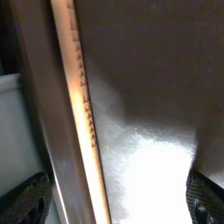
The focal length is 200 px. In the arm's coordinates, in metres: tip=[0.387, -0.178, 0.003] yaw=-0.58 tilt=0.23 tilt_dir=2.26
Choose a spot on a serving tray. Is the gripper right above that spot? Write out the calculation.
Serving tray: at (164, 93)
Where the gripper would land: (117, 172)
Offset right in the picture ≈ 0.019 m
Offset up in the picture ≈ 0.044 m
Picture right, in the arm's axes = (cos(yaw), sin(yaw)) = (cos(-0.58), sin(-0.58)) = (0.836, -0.548)
Picture up, in the arm's axes = (-sin(yaw), cos(yaw)) = (0.548, 0.836)
Move = offset right · picture right + offset up · picture up = 0.019 · (0.836, -0.548) + 0.044 · (0.548, 0.836) = (0.040, 0.026) m
Target = tip + move = (0.387, -0.178) + (0.040, 0.026) = (0.427, -0.152) m
Distance to move = √(0.040² + 0.026²) = 0.048 m
Lined up (within 0.02 m)? 0.048 ≥ 0.02, so no
